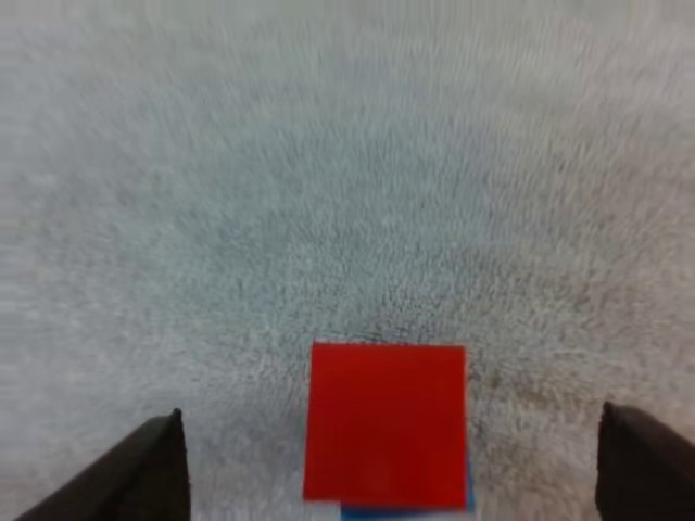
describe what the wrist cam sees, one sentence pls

A red block with a bit of blue showing beneath it sits on a blurry greyish surface, with dark gripper fingertips at the lower left and right.

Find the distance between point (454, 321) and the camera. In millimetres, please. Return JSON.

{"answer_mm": 241}

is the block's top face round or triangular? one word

Square

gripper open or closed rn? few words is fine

Open, fingers spread apart

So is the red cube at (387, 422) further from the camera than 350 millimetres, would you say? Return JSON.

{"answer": false}

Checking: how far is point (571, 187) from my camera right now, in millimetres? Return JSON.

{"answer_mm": 252}

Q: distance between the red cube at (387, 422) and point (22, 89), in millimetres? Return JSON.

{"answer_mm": 222}

